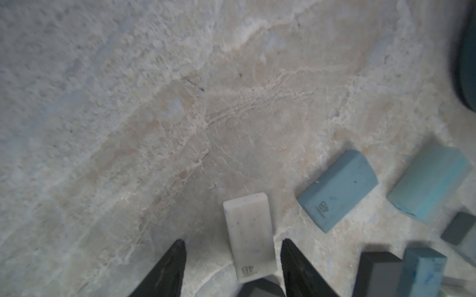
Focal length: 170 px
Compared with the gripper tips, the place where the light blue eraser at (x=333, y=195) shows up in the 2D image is higher.
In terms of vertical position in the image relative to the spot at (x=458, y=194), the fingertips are further down.
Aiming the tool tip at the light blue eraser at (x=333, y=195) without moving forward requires 5.6 cm right and 2.4 cm up.
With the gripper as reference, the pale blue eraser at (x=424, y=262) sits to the right.
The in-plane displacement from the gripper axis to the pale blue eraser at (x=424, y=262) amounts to 13.0 cm right and 2.8 cm down.
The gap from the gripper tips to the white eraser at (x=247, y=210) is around 2.2 cm.
